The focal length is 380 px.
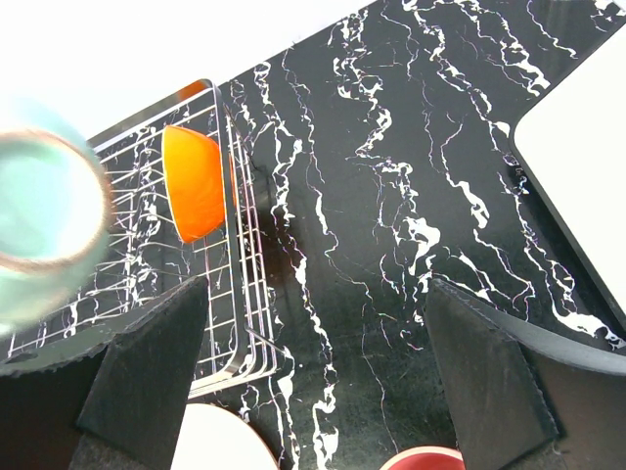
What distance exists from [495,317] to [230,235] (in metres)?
0.239

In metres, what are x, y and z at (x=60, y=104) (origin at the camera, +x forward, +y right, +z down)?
(0.548, -0.372, -0.195)

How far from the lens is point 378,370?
0.323 meters

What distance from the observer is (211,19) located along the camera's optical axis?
49.5 cm

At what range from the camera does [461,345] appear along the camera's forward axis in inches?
4.38

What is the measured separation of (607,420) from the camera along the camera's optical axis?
0.181 feet

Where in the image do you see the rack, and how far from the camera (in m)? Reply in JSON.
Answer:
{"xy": [219, 294], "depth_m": 0.416}

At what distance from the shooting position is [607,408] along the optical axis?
0.180ft

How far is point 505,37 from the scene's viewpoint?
1.348 feet

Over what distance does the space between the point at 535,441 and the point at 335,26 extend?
56.4 cm

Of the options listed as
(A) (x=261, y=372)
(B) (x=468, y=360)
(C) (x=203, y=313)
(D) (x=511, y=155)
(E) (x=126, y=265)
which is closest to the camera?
(B) (x=468, y=360)

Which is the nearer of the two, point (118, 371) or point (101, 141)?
point (118, 371)

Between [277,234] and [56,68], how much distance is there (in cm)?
38.5

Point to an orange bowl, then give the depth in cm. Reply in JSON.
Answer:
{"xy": [194, 181], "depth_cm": 34.0}

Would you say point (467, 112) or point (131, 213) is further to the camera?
point (131, 213)

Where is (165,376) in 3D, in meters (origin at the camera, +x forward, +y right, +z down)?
(0.111, -0.044, 0.040)

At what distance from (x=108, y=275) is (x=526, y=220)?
1.605 feet

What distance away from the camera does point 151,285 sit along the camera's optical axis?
46.3 centimetres

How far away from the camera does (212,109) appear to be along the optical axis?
557 mm
